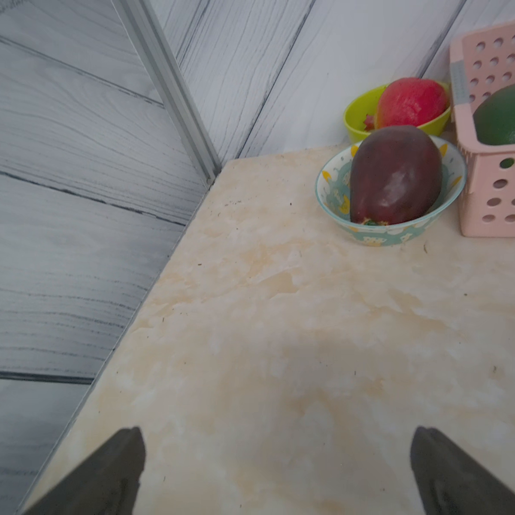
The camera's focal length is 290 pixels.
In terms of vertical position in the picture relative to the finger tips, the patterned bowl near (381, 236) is further up.
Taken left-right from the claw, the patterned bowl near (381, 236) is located 9 cm to the right.
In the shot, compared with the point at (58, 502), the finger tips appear higher.
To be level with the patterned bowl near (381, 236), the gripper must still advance 15 cm.
